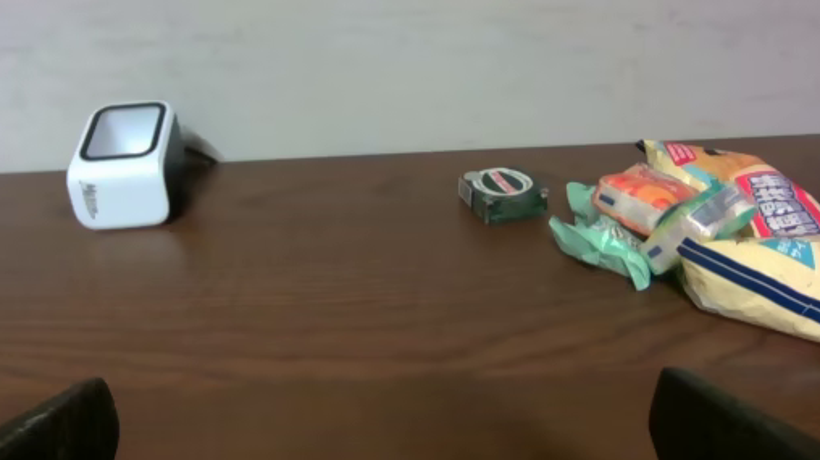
how far ahead along the gripper direction is the yellow-and-white snack bag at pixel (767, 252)
Tell me briefly.
Answer: That'd be 232 millimeters.
How much reach is still needed along the approach axis to get level with the orange packet? Tell me briefly.
Answer: Roughly 304 millimeters.
How far should the hand move laterally to line up with the orange packet? Tell me briefly.
Answer: For the orange packet: 203 millimeters right.
Does the small dark tape roll appear on the left or right relative to the tool tip? Tell me briefly.
Answer: Right!
how far is the green wrapper away from the gripper tips
Tell me briefly.
Answer: Around 356 millimeters, I'd say.
How far does the yellow-and-white snack bag sit to either side of the jaws? Tell me briefly.
Answer: Roughly 254 millimeters right.
